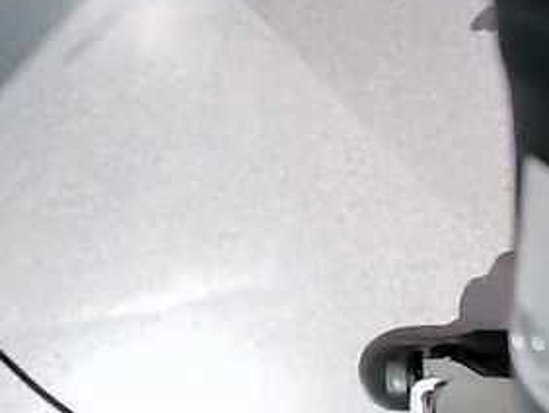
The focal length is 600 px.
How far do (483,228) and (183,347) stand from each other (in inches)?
12.01

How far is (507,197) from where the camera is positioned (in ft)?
1.869

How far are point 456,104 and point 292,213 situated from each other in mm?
201

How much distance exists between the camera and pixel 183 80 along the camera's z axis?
2.102 ft

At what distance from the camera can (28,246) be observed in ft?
2.057

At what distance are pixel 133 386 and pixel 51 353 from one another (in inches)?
3.46

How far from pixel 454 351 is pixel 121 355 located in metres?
0.306

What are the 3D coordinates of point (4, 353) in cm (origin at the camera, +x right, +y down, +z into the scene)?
(-25.7, 13.8, 60.8)

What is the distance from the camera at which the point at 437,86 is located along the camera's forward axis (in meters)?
0.601

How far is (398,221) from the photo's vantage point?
57.7 cm

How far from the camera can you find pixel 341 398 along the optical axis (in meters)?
0.552

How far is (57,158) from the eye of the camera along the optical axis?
64.3 cm

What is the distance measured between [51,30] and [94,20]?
5.0cm

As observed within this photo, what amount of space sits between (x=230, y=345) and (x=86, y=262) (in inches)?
6.63

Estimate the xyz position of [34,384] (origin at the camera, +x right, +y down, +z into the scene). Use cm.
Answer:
(-22.5, 16.5, 59.9)

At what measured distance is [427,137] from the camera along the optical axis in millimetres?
591

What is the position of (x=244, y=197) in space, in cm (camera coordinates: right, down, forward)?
(-2.9, -1.0, 60.3)

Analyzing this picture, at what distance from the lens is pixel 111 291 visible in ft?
1.980
